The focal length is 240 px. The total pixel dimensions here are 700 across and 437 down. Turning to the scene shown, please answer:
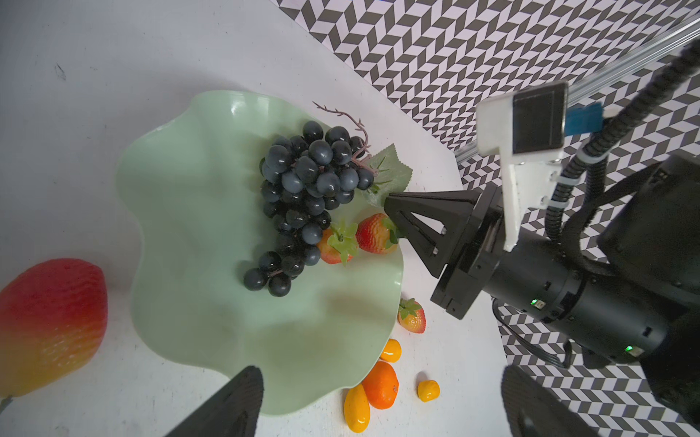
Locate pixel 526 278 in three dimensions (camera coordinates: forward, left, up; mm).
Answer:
(162, -106, -29)

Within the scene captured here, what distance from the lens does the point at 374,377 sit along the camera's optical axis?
0.254 meters

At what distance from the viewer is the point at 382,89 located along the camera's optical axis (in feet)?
1.678

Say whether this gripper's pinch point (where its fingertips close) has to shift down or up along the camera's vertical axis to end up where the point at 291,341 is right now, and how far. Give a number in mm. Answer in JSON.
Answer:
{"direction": "down", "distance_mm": 34}

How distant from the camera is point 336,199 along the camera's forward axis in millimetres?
211

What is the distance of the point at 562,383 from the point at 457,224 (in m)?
0.682

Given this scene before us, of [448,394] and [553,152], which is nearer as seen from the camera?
[553,152]

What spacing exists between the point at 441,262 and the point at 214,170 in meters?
0.187

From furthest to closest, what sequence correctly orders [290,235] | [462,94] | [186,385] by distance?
[462,94], [290,235], [186,385]

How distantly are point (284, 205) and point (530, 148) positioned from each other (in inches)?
6.96

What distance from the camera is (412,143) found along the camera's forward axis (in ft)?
1.784

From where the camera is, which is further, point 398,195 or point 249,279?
point 398,195

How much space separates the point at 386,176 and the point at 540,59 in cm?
55.2

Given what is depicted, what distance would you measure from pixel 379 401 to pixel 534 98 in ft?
0.873

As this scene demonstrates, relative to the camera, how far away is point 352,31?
1.296 feet

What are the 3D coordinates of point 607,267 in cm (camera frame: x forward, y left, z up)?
(15.7, -15.4, -2.2)

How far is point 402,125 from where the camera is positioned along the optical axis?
0.534 m

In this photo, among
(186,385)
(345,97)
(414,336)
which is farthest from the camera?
(345,97)

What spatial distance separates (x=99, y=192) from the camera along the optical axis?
0.149m

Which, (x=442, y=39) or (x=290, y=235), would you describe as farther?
(x=442, y=39)

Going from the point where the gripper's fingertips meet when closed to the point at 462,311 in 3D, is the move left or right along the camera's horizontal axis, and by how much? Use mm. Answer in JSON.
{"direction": "right", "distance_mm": 70}

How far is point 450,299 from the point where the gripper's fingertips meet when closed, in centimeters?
10.6

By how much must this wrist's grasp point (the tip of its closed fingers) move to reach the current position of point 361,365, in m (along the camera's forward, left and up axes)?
(0.105, 0.004, -0.053)

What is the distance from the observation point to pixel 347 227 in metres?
0.228

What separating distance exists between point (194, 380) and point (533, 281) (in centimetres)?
23.2

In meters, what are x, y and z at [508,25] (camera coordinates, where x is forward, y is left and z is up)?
(0.444, -0.256, 0.349)

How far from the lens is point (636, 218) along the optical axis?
0.133 metres
